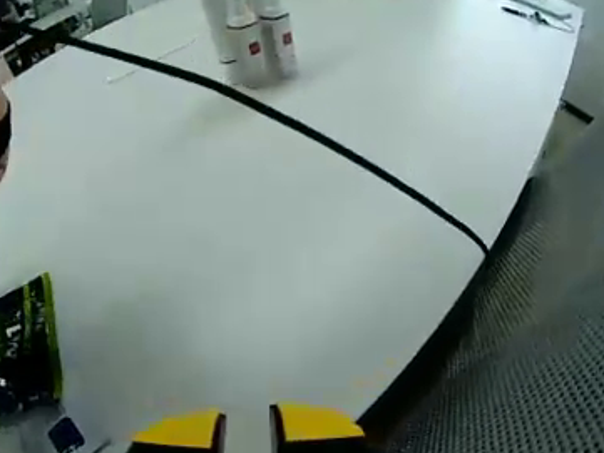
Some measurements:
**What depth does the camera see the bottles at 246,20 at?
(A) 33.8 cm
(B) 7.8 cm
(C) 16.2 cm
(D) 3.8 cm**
A

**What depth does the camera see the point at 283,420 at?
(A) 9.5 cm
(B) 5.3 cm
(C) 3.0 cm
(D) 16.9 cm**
A

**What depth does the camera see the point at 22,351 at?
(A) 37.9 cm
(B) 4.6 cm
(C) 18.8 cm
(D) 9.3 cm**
C

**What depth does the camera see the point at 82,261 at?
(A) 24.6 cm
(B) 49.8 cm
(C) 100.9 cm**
A

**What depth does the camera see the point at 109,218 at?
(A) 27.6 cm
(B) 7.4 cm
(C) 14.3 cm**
A

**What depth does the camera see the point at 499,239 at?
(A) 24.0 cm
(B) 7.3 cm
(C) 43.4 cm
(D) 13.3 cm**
A

